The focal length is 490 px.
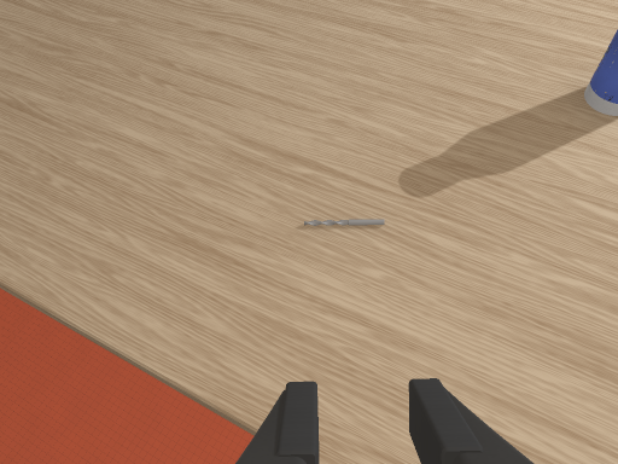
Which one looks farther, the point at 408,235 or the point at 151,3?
the point at 151,3

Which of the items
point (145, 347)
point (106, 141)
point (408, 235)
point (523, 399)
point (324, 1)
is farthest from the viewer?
point (324, 1)

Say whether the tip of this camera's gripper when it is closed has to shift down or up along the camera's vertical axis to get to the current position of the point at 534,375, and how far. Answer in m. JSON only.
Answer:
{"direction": "down", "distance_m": 0.060}

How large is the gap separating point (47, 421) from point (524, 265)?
1302 mm

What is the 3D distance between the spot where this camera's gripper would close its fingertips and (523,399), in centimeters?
27.4

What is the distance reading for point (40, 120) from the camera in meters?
0.527

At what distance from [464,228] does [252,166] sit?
0.204 m

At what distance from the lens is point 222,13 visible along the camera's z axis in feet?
2.024

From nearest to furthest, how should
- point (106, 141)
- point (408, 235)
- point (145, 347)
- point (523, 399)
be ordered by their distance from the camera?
point (523, 399)
point (145, 347)
point (408, 235)
point (106, 141)

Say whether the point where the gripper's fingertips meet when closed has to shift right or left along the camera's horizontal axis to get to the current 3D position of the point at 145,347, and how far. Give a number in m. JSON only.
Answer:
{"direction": "left", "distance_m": 0.140}

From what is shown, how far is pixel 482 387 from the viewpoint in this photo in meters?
0.351

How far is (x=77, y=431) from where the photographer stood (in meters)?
1.254

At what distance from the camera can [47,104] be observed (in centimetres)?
54.0

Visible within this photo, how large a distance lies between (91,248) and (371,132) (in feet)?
0.934

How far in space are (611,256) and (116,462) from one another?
121.2cm

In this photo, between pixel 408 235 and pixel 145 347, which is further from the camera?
pixel 408 235

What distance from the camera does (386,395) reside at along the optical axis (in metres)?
0.351

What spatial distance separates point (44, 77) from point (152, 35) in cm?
13.4

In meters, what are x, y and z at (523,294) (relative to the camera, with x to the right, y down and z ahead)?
(0.169, 0.049, 0.389)

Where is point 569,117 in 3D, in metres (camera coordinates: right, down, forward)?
(0.259, -0.114, 0.491)

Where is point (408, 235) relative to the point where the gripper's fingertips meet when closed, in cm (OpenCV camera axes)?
(7.3, -4.0, 30.4)

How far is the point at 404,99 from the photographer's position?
516 millimetres

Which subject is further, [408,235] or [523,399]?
[408,235]

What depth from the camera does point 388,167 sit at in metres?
0.467

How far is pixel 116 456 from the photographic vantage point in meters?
1.218

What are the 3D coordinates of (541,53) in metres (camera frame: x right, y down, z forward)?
(0.258, -0.197, 0.546)

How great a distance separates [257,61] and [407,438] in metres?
0.424
